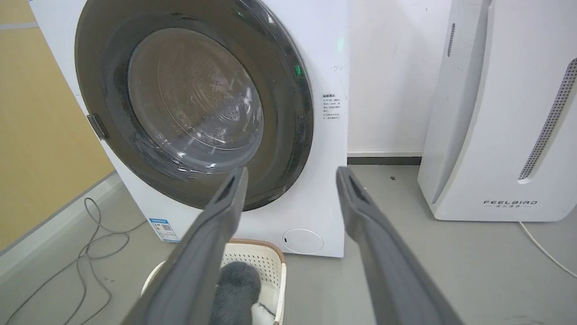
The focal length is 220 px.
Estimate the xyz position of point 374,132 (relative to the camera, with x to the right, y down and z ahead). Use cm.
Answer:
(36.4, -11.7, 93.4)

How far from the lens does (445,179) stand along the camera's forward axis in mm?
662

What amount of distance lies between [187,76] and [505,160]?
30.90 inches

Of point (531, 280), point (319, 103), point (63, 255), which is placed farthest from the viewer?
point (63, 255)

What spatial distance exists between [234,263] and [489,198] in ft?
2.44

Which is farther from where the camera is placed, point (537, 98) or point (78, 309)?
point (78, 309)

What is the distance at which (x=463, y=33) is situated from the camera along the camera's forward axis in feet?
1.64

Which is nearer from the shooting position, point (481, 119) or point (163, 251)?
point (481, 119)

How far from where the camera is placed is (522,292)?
20.00 inches

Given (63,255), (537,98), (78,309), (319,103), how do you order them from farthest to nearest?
(63,255)
(78,309)
(537,98)
(319,103)

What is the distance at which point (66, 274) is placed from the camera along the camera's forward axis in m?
0.72

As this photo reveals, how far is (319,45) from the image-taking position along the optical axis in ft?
1.14

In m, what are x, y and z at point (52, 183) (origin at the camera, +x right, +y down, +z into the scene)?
(-0.981, 0.096, 0.880)

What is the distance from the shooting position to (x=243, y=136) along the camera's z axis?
1.668ft

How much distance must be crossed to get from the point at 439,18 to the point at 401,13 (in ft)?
0.39

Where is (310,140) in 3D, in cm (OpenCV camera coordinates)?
(3.9, -3.6, 38.9)

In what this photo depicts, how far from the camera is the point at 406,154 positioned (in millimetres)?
959

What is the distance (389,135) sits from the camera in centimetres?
92.7

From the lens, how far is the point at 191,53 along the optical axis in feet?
1.37

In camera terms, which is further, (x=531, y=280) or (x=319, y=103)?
(x=531, y=280)

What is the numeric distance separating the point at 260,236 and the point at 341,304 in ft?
0.89

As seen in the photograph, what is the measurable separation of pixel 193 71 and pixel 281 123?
0.22m

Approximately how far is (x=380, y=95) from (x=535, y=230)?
64.4cm
